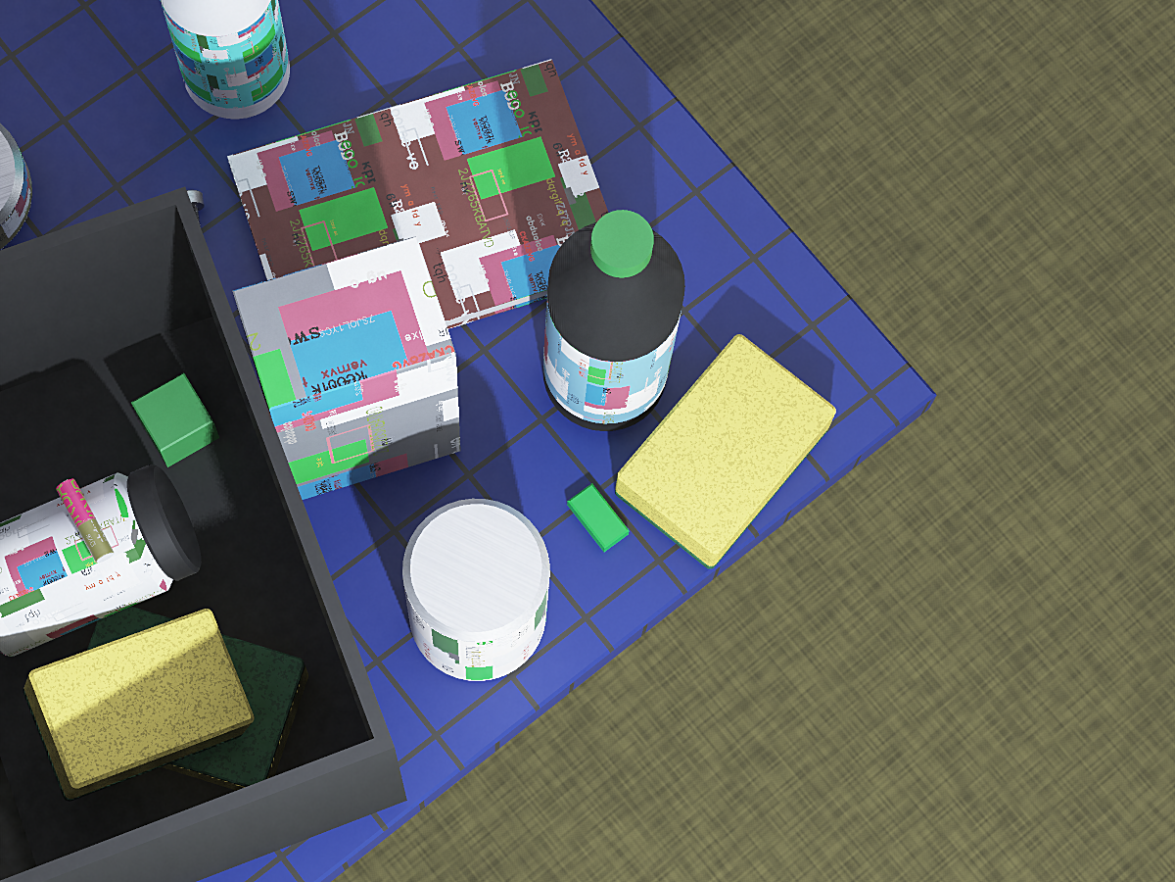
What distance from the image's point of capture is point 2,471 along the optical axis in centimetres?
136.4

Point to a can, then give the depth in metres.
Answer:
(476, 588), 1.245 metres

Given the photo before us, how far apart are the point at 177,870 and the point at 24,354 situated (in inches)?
11.54

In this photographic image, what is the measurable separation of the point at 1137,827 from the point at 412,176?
106.5 centimetres

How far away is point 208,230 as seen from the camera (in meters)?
1.41

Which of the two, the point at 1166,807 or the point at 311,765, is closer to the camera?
the point at 311,765

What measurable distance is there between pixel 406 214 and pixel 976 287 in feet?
3.31

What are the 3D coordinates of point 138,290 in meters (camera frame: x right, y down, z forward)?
(-0.237, -0.079, 1.318)

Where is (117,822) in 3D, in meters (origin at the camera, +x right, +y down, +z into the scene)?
(-0.247, 0.201, 1.312)

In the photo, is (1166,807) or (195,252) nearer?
(195,252)

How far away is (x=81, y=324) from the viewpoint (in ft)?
4.37

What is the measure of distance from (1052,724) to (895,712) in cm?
13.8

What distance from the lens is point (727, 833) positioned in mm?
2148

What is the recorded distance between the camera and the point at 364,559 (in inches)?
53.54

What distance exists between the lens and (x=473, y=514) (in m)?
1.26

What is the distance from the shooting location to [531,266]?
4.580 ft

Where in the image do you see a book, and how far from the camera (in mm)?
(437, 184), 1408 mm

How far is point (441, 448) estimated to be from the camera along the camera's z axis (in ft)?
4.46

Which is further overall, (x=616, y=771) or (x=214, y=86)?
(x=616, y=771)
